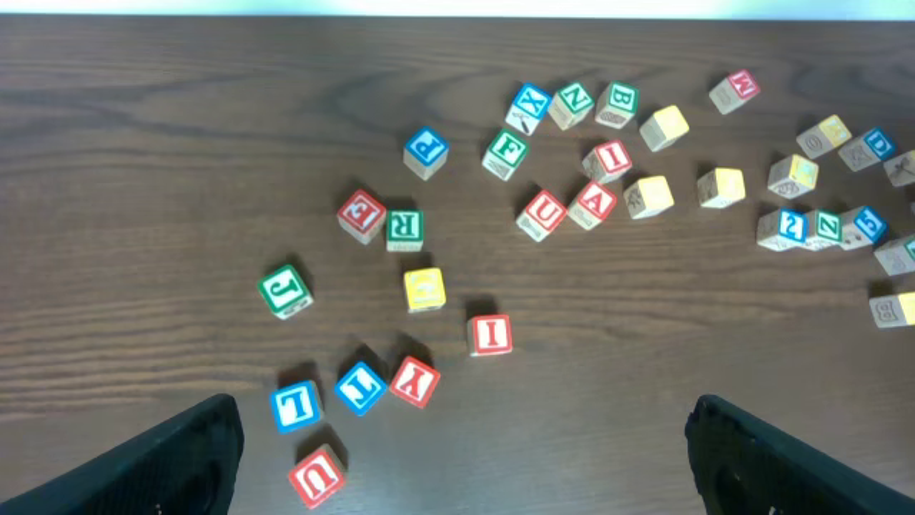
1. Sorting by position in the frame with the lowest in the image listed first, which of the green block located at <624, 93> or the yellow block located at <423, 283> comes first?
the yellow block
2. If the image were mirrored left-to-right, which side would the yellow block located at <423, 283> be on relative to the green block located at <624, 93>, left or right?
right
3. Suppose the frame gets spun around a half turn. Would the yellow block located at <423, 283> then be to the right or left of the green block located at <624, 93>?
right
